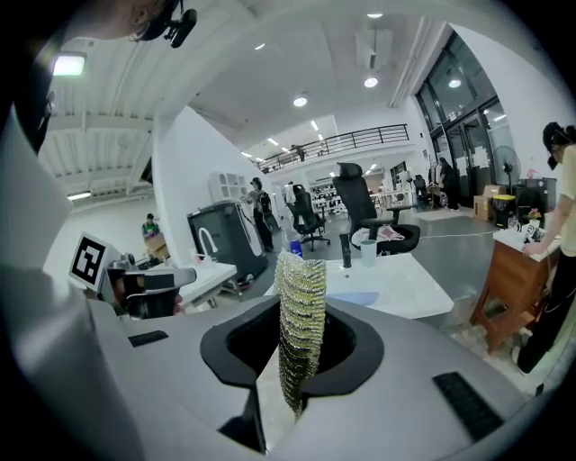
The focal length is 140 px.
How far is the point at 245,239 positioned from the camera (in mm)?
1631

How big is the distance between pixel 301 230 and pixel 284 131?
17.407ft

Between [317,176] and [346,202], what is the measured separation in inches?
203.60

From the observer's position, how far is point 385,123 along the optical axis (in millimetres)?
4056

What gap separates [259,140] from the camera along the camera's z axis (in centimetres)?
553.9

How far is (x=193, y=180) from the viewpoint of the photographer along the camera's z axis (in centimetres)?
212.5

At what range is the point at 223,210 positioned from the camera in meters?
1.381

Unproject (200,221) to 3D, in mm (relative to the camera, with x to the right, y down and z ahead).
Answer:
(-1092, -102, 1388)

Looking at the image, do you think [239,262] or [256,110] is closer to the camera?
[239,262]

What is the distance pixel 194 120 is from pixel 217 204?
2.647 m

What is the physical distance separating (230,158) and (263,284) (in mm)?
3209

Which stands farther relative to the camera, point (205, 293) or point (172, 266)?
point (172, 266)

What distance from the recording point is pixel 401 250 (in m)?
0.790

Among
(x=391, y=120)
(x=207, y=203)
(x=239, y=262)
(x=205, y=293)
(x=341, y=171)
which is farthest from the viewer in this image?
(x=391, y=120)

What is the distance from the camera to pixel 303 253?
88.60 inches

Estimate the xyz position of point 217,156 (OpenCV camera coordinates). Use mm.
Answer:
(-1809, -1722, 2705)

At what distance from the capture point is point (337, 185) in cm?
112.2
